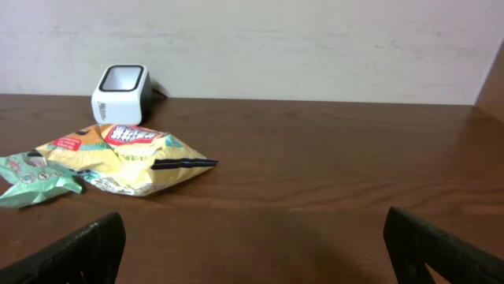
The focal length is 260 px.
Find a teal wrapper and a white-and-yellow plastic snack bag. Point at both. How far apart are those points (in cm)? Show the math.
Teal wrapper: at (41, 180), depth ≈ 31.3 cm
White-and-yellow plastic snack bag: at (131, 160), depth ≈ 32.6 cm
Gap in the image plane ≈ 11.0 cm
Depth gap = 32.6 - 31.3 = 1.3 cm
Total distance = √(gap in the image plane² + depth gap²) = √(11.0² + 1.3²) = 11.1 cm
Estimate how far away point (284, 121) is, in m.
0.524
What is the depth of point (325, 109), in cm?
57.6
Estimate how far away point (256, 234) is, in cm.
28.9
